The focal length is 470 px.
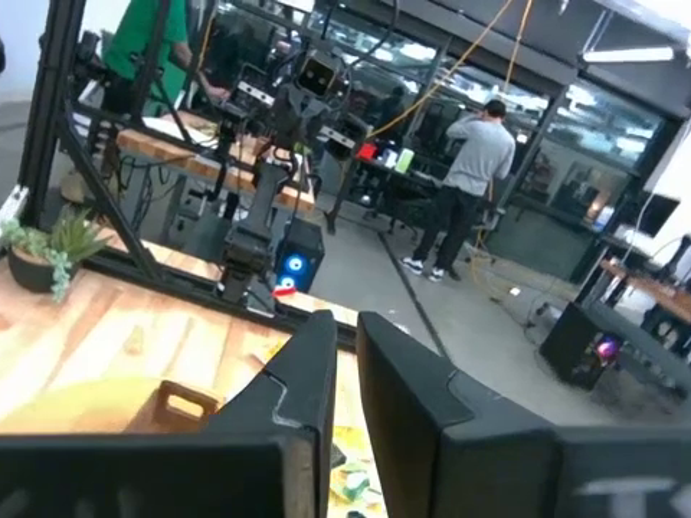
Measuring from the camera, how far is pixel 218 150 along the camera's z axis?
1761mm

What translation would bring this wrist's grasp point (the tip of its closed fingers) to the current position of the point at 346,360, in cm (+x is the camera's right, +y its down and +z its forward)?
(-0.2, 16.3, 72.8)

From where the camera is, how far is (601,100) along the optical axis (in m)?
4.670

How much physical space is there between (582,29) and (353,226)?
2745 millimetres

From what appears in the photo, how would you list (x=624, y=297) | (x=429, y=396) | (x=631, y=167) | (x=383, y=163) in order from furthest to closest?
(x=631, y=167)
(x=383, y=163)
(x=624, y=297)
(x=429, y=396)

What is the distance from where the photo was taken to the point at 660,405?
3.138m

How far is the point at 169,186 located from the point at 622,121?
4575 millimetres

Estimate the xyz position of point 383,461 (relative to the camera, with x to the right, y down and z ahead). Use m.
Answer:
(0.007, 0.037, 0.087)

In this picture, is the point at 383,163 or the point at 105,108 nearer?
the point at 105,108

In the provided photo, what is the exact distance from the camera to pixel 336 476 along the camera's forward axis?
57.2 cm

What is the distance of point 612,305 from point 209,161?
330.2 cm

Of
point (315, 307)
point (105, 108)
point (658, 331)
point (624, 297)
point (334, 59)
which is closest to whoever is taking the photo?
point (334, 59)

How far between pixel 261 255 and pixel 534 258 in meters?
4.863

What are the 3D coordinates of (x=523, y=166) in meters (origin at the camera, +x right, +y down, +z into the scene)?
(1.771, -0.931, 4.824)

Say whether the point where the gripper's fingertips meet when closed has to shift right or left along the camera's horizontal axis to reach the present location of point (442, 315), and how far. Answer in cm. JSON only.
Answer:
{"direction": "right", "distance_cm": 69.6}

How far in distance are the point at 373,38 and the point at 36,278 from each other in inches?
168.39

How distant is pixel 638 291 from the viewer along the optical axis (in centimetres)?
358.6

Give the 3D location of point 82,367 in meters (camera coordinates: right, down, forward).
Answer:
(-0.330, 0.137, 0.564)

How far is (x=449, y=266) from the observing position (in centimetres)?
439.2

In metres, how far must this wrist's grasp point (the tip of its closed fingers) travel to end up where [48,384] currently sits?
0.550

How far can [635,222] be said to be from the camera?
3.716 m

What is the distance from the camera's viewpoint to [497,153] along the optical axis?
3.857 metres

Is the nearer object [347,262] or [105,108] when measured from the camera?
[105,108]

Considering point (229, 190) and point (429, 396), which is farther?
point (229, 190)

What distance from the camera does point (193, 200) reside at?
1998 mm

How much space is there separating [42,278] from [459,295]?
3.735 metres

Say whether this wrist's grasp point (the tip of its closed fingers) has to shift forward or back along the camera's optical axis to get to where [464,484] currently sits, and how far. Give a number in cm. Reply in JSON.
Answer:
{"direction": "back", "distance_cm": 5.4}
